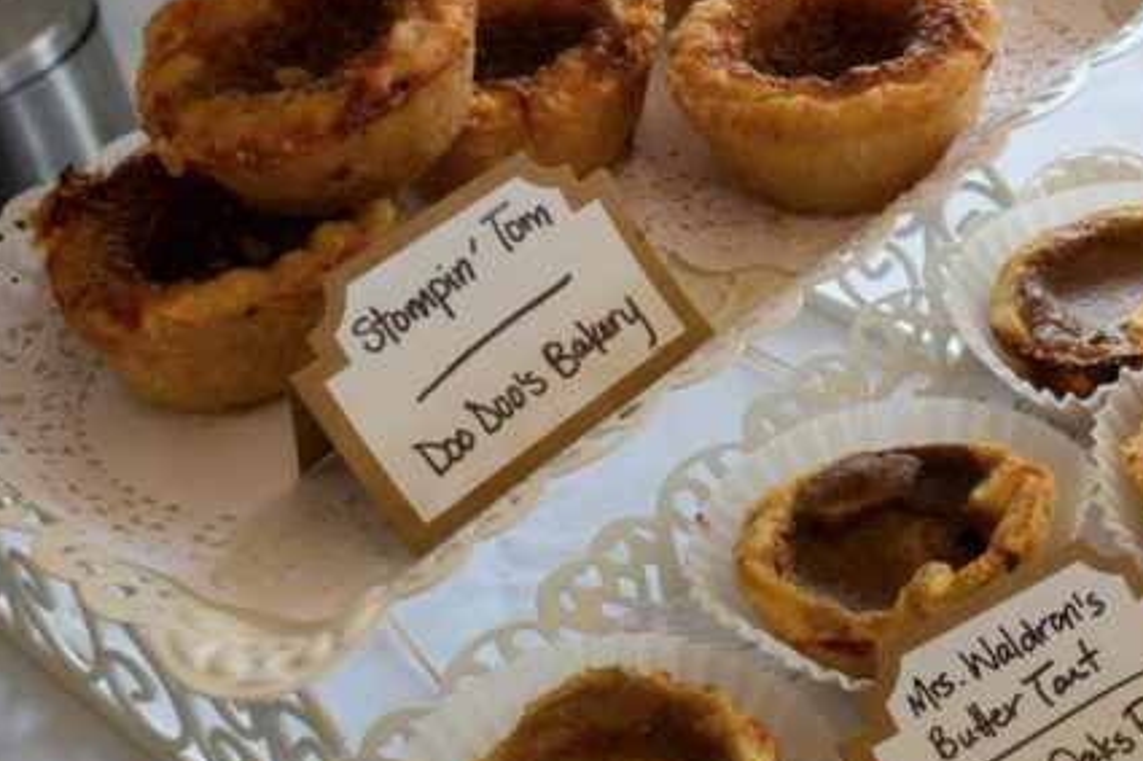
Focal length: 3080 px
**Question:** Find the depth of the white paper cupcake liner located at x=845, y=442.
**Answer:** About 800mm

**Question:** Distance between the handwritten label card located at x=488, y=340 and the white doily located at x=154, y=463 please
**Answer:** About 89mm

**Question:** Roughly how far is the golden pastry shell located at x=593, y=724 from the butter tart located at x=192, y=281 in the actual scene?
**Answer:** About 139mm

